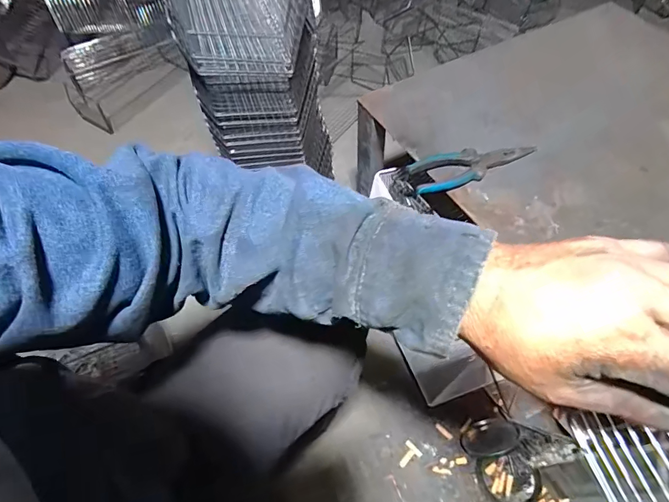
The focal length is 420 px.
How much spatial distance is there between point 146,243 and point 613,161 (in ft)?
2.045

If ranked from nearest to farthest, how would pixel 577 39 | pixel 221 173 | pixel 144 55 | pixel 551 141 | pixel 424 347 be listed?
pixel 424 347, pixel 221 173, pixel 551 141, pixel 577 39, pixel 144 55

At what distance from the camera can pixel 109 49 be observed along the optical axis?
1203 mm

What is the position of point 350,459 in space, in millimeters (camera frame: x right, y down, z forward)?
(28, 369, 737)

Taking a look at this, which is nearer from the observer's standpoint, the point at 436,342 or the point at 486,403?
the point at 436,342

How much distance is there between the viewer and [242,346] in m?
0.383

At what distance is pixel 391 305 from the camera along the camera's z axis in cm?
22.5

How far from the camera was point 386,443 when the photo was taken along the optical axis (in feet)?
2.476

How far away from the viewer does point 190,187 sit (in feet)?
0.836

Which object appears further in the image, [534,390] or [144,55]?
[144,55]

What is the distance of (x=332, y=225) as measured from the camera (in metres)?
0.235

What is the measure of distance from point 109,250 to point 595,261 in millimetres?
240

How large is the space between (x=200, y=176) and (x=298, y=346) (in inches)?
7.54

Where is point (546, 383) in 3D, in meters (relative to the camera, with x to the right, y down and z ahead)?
(0.100, 0.063, 0.199)

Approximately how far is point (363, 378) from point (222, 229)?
0.618 meters

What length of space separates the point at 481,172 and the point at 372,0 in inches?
47.15

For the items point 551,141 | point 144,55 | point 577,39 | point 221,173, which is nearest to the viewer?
point 221,173

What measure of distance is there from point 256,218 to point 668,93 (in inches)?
27.41

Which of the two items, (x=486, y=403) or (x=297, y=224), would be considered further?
(x=486, y=403)

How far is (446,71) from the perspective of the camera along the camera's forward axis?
68.7cm

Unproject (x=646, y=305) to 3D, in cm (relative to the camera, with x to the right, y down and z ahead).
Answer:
(13.1, 2.3, 17.8)

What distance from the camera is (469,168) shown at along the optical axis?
58.3 cm

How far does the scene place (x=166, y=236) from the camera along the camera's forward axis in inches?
10.08
